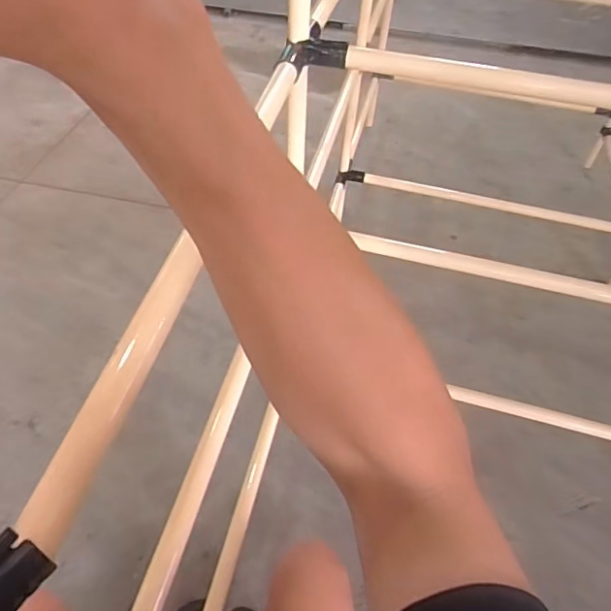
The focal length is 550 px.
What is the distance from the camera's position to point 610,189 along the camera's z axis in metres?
1.623

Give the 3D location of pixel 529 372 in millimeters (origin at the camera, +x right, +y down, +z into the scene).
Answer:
(582, 175, 1450)

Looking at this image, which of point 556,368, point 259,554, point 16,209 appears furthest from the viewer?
point 16,209

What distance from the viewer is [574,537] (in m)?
1.250

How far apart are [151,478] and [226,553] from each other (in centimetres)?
39.2

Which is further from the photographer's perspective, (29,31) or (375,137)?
(375,137)

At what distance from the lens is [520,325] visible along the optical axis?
4.822ft

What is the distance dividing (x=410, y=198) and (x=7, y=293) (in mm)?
1226

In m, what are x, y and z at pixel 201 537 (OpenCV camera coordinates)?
(-0.214, 0.476, 1.124)

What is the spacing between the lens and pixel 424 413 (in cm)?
24.8

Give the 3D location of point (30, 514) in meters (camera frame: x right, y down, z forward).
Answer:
(-0.147, 0.112, 0.290)

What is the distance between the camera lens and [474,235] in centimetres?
171.3

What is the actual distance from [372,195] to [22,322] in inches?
42.49

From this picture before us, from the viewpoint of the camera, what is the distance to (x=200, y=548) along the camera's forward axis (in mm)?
1112

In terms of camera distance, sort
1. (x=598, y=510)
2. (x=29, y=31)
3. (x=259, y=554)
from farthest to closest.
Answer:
(x=598, y=510)
(x=259, y=554)
(x=29, y=31)

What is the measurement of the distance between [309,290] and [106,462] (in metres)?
1.121

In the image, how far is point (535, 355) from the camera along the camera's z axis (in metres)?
1.469

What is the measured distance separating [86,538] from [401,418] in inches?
42.18

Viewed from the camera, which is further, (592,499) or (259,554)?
(592,499)

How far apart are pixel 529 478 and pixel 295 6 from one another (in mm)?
1113

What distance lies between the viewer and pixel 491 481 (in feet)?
4.309

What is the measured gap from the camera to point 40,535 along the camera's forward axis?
0.934ft

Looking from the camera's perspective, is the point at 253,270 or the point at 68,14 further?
the point at 253,270
